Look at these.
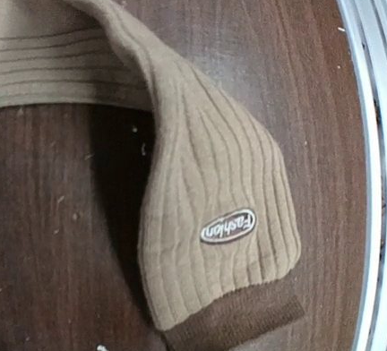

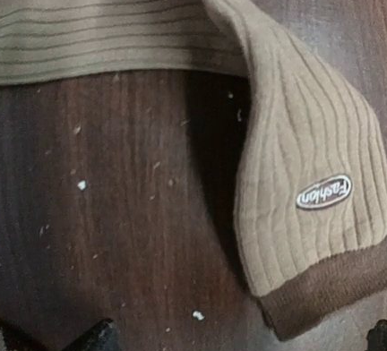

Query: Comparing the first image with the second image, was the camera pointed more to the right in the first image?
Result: Yes
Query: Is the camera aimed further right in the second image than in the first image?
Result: No
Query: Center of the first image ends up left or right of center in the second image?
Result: Right
